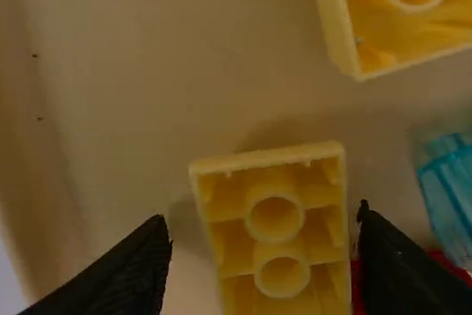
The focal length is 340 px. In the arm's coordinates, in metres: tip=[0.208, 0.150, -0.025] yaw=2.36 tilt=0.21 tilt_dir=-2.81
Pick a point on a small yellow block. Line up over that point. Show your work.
Small yellow block: at (278, 267)
Going straight down, the gripper lands at: (265, 231)
Offset right in the picture ≈ 0.002 m
Offset up in the picture ≈ 0.001 m
Picture right, in the arm's axes = (cos(yaw), sin(yaw)) = (cos(2.36), sin(2.36)) = (-0.710, 0.704)
Picture up, in the arm's axes = (-sin(yaw), cos(yaw)) = (-0.704, -0.710)
Move = offset right · picture right + offset up · picture up = 0.002 · (-0.710, 0.704) + 0.001 · (-0.704, -0.710) = (-0.002, 0.001) m
Target = tip + move = (0.208, 0.150) + (-0.002, 0.001) = (0.206, 0.151) m
Distance to move = √((-0.002)² + 0.001²) = 0.002 m
Lined up to begin with (within 0.02 m)? 0.002 < 0.02, so yes
